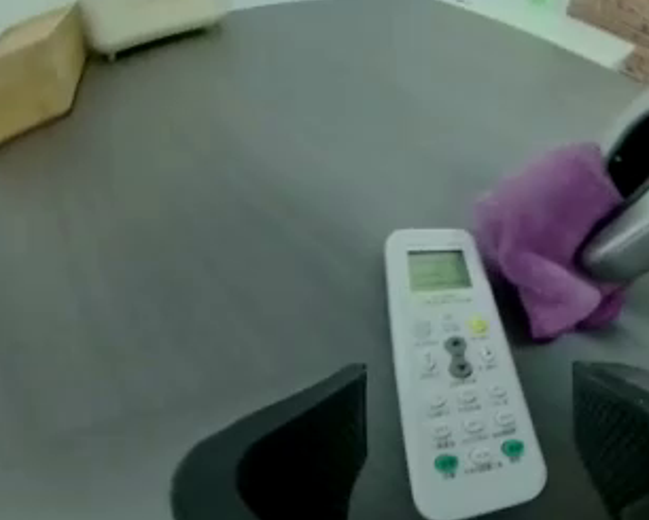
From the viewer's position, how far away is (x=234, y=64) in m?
0.358

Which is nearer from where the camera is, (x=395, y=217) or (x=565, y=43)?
(x=395, y=217)

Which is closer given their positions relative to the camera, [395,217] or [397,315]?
[397,315]

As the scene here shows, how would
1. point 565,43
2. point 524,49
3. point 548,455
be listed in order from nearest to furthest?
point 548,455 → point 524,49 → point 565,43

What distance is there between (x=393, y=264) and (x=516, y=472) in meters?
0.102

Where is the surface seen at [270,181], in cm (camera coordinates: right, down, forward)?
(-3.8, -5.2, 22.5)

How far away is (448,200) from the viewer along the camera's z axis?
0.662 feet

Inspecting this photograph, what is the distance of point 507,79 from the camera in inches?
13.32

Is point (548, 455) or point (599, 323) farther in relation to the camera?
point (599, 323)

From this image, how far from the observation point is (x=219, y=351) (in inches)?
6.20

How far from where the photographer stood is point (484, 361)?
0.117 meters

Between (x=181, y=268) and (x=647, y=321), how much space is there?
0.275 metres

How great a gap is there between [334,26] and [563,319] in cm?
54.2

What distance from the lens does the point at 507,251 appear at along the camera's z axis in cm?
12.1

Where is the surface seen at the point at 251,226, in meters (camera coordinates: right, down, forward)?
(-0.043, -0.019, 0.202)

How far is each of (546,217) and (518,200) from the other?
0.014 meters

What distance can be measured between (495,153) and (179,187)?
0.244 meters

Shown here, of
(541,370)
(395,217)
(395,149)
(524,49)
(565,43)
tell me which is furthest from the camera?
(565,43)

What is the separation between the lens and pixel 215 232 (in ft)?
0.659

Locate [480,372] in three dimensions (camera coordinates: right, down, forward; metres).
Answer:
(0.058, 0.047, 0.115)

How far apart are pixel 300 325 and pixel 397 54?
0.390 metres

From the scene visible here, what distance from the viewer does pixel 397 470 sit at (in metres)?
0.117

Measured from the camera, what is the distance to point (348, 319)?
160 mm
